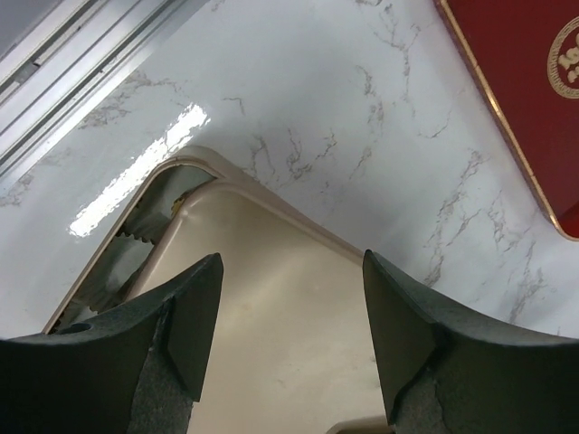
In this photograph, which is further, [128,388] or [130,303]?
[130,303]

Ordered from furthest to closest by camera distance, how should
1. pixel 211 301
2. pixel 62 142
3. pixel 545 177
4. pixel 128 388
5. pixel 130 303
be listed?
pixel 545 177 > pixel 62 142 > pixel 211 301 > pixel 130 303 > pixel 128 388

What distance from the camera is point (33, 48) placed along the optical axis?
0.782ft

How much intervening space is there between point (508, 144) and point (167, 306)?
258mm

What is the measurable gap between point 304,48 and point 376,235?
13.9 centimetres

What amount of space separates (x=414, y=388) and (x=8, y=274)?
0.851 feet

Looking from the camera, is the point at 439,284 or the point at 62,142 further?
the point at 439,284

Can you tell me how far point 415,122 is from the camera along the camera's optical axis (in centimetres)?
24.5

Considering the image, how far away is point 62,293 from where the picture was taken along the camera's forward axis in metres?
0.239

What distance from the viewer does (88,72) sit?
0.730 feet

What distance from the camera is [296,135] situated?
0.235 m

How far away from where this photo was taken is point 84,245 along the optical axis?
0.232 metres

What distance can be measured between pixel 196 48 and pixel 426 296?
192 millimetres

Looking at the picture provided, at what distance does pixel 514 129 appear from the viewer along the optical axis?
0.838 ft

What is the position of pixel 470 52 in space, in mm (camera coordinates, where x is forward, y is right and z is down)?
(217, 109, -102)

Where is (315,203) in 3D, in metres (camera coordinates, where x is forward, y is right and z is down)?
(0.250, 0.014, -0.010)

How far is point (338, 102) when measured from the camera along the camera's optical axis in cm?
23.3

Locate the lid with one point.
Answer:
(271,307)
